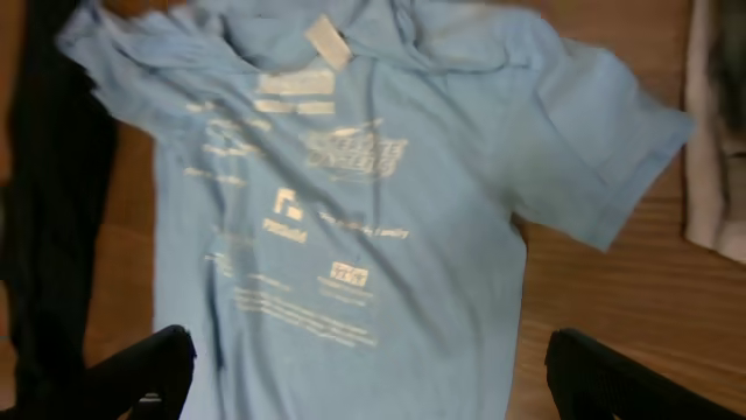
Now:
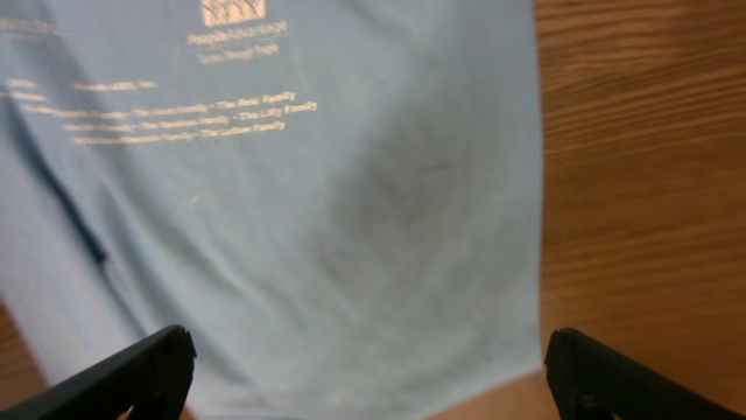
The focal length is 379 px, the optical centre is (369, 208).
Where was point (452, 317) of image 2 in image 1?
out of view
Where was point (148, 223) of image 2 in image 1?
[255, 359]
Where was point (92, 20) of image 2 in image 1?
[272, 246]
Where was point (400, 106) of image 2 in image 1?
[424, 368]
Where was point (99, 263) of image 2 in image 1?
[219, 369]
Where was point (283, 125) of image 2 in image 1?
[353, 345]
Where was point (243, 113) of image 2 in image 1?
[333, 328]
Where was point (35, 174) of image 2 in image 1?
[207, 303]
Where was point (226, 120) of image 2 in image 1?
[322, 327]
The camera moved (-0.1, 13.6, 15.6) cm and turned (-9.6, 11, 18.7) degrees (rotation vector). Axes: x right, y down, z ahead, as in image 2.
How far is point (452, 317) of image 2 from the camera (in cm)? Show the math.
Match in image 1: out of view, so can't triangulate
Depth ≈ 26.1 cm
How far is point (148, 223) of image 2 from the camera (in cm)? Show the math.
Match in image 1: (255, 359)
Lens distortion: small
Corrected for the turn = (255, 359) rotated by (9.6, -11, -18.7) degrees = (227, 337)
Disparity in y = 337 − 223 = 114 px
Pixels from centre = 337 − 208 = 129 px
Depth = (focal length × move down − pixels from centre × move ahead) ÷ disparity = (379 × 13.6 − 129 × 15.6) ÷ 114 = (5154.4 − 2012.4) ÷ 114 = 3142 ÷ 114 = 27.6 cm
